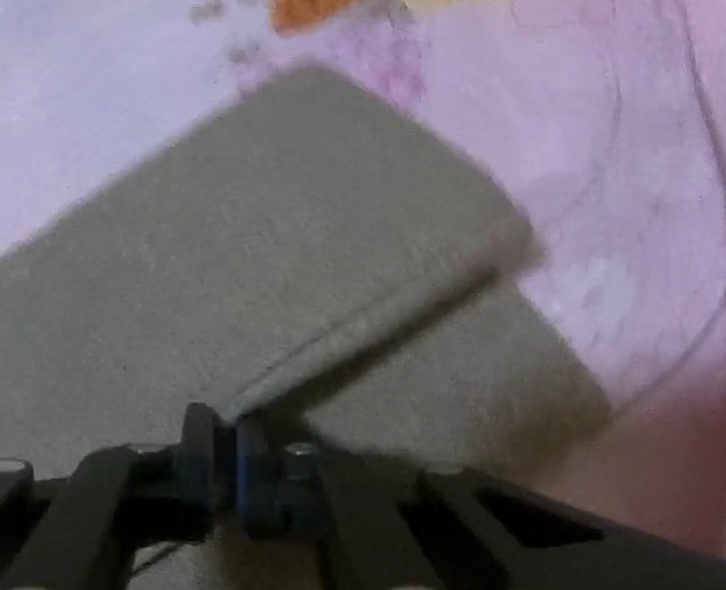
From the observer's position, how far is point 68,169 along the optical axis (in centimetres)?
27.2

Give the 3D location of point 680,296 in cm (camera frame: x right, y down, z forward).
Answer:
(8.5, 0.1, 15.8)

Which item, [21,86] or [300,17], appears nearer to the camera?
[300,17]

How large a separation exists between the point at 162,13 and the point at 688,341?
331 mm

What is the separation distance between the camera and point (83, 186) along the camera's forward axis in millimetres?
259

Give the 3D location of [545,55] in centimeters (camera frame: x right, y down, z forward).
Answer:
(7.3, -8.9, 23.2)

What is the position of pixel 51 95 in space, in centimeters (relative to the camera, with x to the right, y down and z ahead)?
(-17.5, -11.5, 32.8)

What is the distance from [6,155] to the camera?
0.302 m

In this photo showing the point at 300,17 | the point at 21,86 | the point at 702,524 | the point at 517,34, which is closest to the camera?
the point at 702,524

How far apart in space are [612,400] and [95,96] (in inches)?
11.29

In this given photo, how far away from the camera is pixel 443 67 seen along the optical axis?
23.9cm

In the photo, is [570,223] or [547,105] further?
[547,105]

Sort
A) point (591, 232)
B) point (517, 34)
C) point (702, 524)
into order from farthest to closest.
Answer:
1. point (517, 34)
2. point (591, 232)
3. point (702, 524)

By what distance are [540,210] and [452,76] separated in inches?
2.96

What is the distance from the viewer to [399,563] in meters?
0.068

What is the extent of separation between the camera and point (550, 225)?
0.184 m

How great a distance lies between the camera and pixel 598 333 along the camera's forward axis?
15.8 centimetres

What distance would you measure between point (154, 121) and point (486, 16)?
0.154 meters

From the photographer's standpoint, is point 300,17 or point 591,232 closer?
point 591,232

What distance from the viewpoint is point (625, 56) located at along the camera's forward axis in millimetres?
220

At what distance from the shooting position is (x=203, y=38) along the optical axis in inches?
12.14

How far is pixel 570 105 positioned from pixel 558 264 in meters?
0.071

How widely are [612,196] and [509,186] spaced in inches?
1.30
